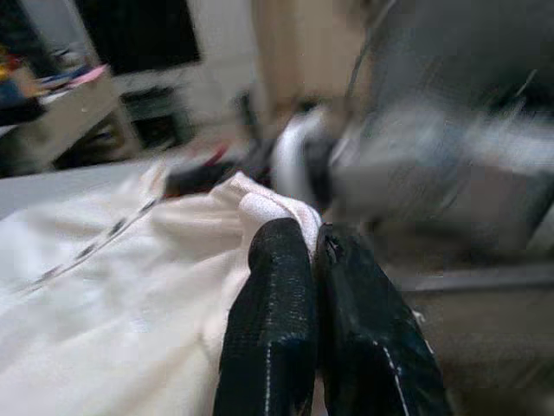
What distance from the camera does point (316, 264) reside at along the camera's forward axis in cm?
8.1

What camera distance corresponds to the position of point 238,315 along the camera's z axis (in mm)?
62

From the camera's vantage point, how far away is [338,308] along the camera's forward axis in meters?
0.062

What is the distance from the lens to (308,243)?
91 mm

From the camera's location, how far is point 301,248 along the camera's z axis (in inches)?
2.98

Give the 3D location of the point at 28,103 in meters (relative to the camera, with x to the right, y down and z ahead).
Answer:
(-0.632, -0.266, 0.883)

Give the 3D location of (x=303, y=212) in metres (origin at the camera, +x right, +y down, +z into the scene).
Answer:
(0.006, 0.001, 0.098)

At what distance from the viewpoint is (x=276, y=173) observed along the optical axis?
0.646 ft

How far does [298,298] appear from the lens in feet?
0.203

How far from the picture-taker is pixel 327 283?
0.227 feet

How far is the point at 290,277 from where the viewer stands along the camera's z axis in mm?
65

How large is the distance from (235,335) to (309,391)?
0.016 meters

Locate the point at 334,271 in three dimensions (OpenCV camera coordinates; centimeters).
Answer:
(1.1, 1.2, 7.0)
